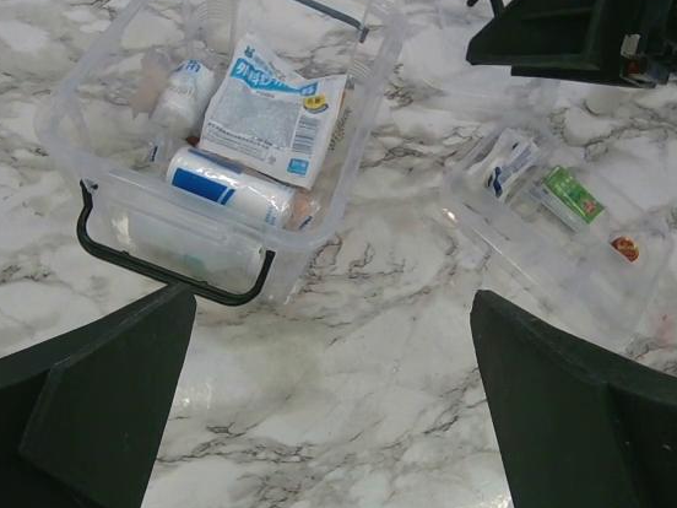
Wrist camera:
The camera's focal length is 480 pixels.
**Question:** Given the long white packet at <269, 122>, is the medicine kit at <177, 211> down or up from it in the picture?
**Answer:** Down

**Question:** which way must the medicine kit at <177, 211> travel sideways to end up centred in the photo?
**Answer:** Right

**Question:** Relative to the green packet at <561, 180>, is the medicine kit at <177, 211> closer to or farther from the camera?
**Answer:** Closer

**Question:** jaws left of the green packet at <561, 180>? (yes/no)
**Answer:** Yes

